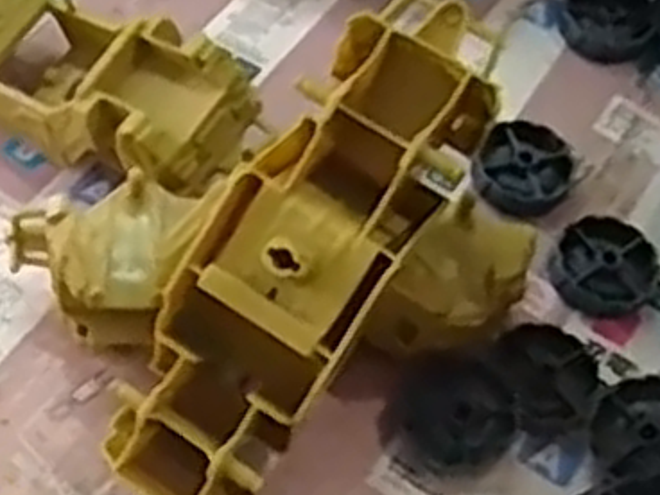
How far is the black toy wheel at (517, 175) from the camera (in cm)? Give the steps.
Edge pixels: (470, 169), (575, 169)
Physical span ≈ 4.1 cm
Span in the image = 575 − 470 = 105 px
Focal length ≈ 1250 px
Depth = focal length × physical span ÷ span in the image = 1250 × 4.1 ÷ 105 = 48.8 cm
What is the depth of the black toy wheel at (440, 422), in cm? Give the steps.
Edge pixels: (378, 423), (517, 423)
Physical span ≈ 4.7 cm
Span in the image = 517 − 378 = 139 px
Depth = focal length × physical span ÷ span in the image = 1250 × 4.7 ÷ 139 = 42.3 cm
